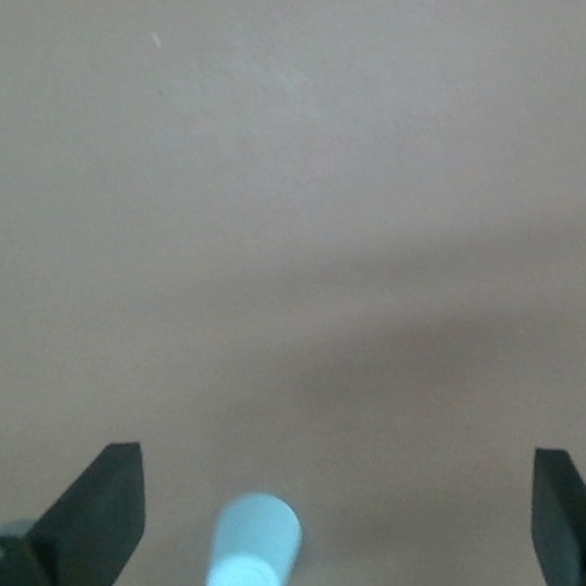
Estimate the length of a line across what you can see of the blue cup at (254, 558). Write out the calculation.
True size: about 7.1 cm
Edges: (211, 544), (291, 571)
Size in pixels = sqrt((291 - 211)^2 + (571 - 544)^2) = 84 px
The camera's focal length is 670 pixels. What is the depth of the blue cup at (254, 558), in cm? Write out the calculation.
Depth = focal length * true size / size in pixels = 670 * 7.1 / 84 = 56.6 cm
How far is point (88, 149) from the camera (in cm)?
56.0
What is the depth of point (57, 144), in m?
0.558
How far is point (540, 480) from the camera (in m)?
0.150
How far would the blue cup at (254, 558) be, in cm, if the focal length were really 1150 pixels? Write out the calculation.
Depth = focal length * true size / size in pixels = 1150 * 7.1 / 84 = 97.2 cm
